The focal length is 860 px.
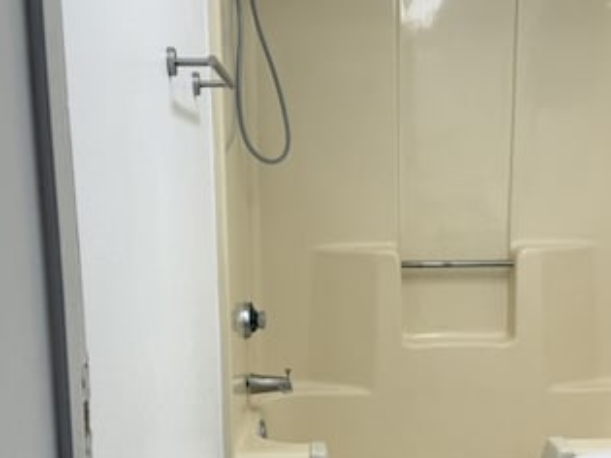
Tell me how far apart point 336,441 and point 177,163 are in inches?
60.1

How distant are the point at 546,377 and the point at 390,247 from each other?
0.69 meters

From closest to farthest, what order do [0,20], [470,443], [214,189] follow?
1. [0,20]
2. [214,189]
3. [470,443]

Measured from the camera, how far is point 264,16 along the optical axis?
2.93 metres

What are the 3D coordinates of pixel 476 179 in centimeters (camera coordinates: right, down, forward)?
(59, -17, 297)

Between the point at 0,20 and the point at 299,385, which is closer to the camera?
the point at 0,20

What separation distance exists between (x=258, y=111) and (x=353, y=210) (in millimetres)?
466

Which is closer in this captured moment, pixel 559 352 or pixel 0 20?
pixel 0 20

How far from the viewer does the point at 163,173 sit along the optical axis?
1.44 meters

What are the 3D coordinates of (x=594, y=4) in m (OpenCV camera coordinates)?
(0.98, -0.76, 2.92)

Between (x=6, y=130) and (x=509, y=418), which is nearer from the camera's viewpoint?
(x=6, y=130)

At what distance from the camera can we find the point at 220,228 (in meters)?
2.18

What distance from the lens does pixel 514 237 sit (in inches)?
117

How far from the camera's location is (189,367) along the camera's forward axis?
1.67 meters

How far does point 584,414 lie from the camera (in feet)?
9.37

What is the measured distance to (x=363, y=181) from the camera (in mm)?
2964

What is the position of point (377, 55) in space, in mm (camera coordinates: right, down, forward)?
(245, -585, 2938)

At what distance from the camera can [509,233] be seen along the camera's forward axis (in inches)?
117

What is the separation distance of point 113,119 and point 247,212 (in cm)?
178

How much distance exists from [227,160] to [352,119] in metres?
0.69

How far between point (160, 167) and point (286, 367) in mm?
1665

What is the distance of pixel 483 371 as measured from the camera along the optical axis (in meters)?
2.87

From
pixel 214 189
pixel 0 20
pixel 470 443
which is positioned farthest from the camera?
pixel 470 443
